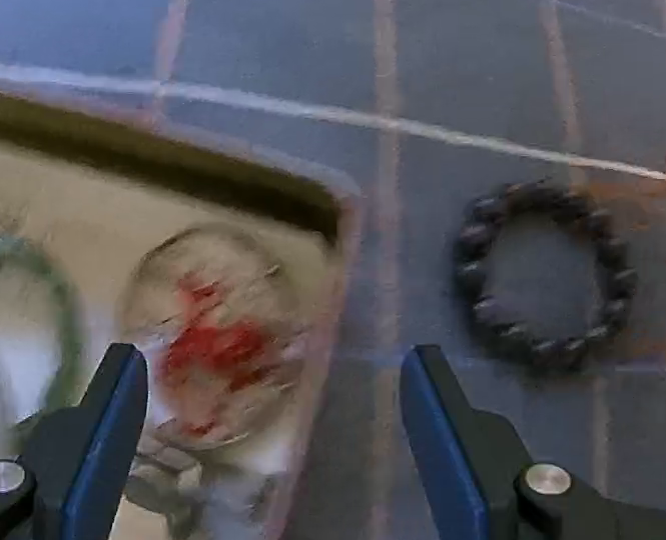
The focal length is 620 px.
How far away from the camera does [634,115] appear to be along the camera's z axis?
27.0 cm

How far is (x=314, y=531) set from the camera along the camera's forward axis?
0.189 metres

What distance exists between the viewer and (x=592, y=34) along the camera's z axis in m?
0.280

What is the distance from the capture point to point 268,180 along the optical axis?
0.184 metres

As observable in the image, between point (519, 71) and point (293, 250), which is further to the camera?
point (519, 71)

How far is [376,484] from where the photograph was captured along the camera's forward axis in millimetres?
198

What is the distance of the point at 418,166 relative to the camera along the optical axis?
9.29 inches

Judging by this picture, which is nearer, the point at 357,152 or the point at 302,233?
the point at 302,233

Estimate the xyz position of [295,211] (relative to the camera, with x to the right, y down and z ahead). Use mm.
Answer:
(-12, -19, 202)

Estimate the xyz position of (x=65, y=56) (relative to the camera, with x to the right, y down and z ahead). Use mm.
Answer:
(-106, -84, 217)

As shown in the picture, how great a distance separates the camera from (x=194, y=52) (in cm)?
22.9

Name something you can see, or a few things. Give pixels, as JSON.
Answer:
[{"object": "dark bead bracelet", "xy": [546, 277]}, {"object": "green bangle", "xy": [25, 302]}]

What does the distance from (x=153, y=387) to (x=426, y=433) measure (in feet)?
0.380

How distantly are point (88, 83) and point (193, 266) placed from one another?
0.085 meters

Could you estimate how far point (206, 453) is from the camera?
0.619ft

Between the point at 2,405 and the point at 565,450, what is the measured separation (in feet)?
0.634

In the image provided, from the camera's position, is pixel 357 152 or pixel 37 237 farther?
pixel 357 152

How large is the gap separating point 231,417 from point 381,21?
0.576 ft
